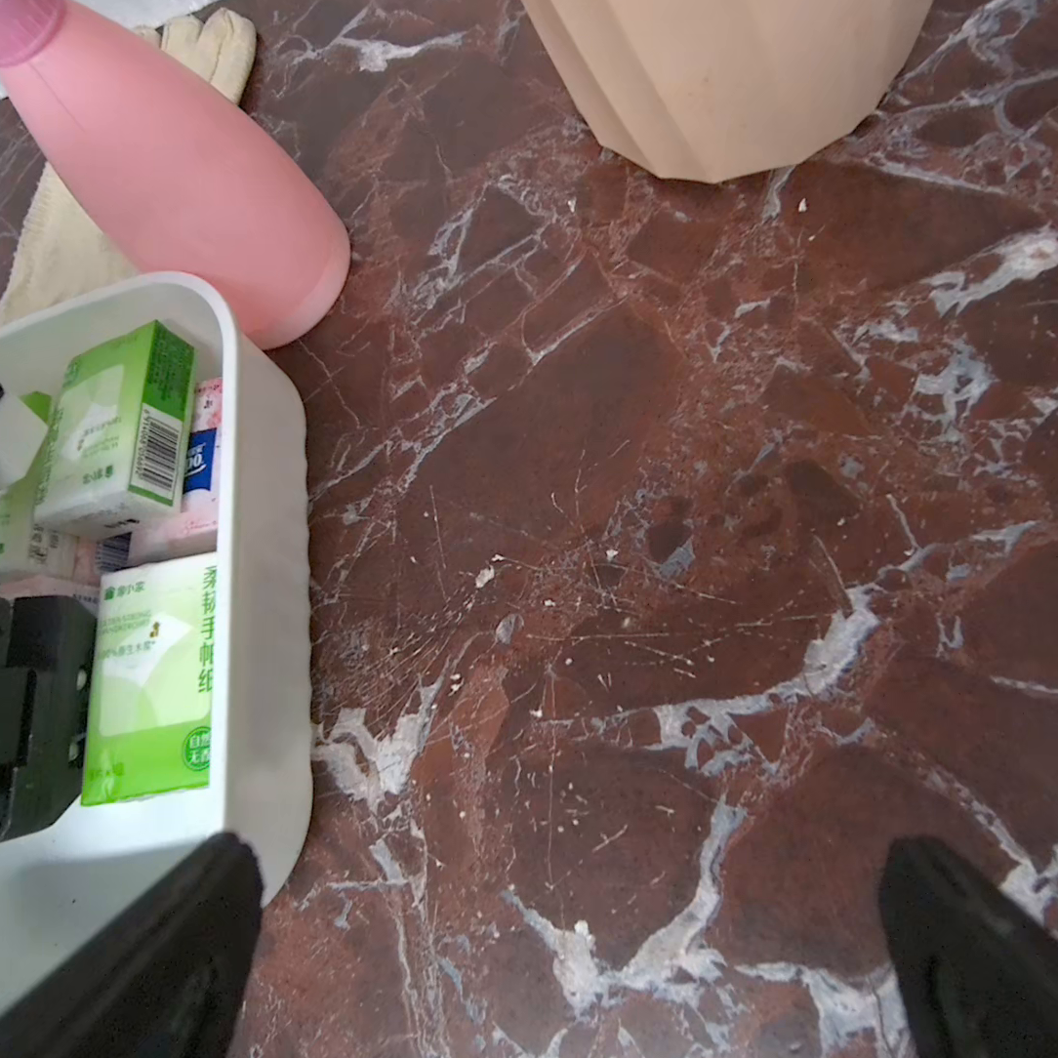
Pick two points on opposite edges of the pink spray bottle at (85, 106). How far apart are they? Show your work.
True size ≈ 5.3 cm
Edges: (43, 150), (149, 43)
Apparent size = √((149 − 43)² + (150 − 43)²) = 151 px
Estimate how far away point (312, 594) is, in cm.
28.4
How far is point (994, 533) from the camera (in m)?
0.225
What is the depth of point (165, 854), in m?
0.262
